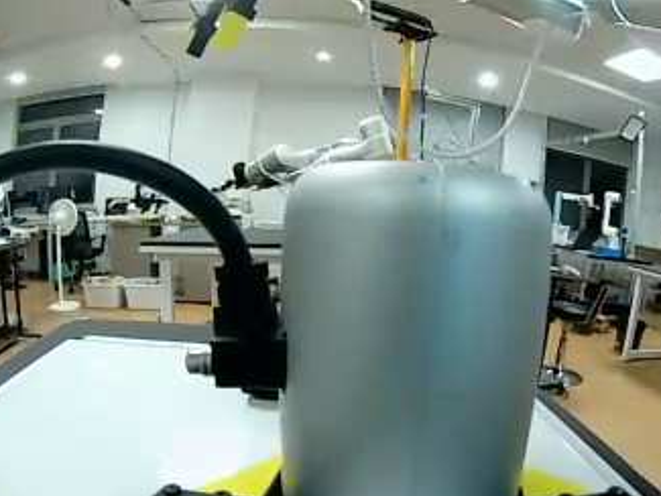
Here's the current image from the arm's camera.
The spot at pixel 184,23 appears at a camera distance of 3.43 m.
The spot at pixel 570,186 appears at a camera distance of 4.86 m.
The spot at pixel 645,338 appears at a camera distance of 3.16 m.
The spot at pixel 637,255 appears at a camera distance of 4.02 m.
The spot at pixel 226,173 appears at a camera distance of 5.00 m.
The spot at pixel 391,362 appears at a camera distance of 0.07 m.
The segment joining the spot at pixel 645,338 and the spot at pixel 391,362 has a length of 4.32 m.
